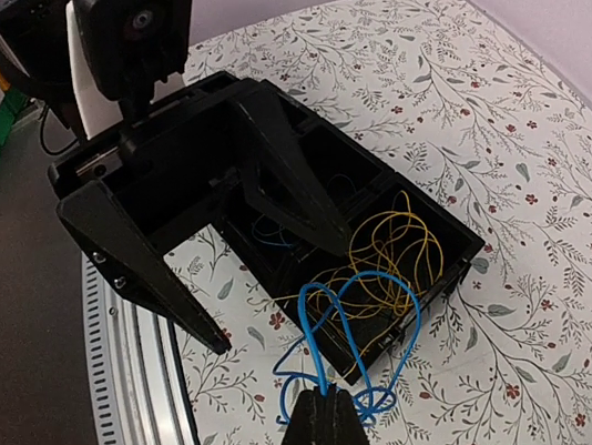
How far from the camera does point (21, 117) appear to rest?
758 millimetres

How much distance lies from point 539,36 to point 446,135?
1.145 feet

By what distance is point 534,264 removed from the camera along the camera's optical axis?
37.7 centimetres

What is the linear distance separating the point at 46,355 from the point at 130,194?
0.43 meters

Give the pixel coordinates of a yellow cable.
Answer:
(391,252)

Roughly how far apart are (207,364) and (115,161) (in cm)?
30.5

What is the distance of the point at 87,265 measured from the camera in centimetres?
48.9

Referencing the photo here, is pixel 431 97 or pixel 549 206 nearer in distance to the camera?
pixel 549 206

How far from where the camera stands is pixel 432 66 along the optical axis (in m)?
0.58

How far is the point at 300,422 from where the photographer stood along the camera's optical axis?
76 millimetres

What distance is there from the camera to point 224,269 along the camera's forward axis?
44.9 centimetres

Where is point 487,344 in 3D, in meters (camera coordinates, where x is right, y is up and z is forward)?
(0.198, -0.130, 0.347)

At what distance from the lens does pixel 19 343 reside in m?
0.44

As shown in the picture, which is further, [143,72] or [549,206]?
[549,206]

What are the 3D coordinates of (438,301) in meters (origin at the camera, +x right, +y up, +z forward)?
(0.153, -0.086, 0.382)

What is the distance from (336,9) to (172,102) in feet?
2.31

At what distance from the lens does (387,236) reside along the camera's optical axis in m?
0.39

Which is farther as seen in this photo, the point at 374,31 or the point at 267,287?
the point at 374,31
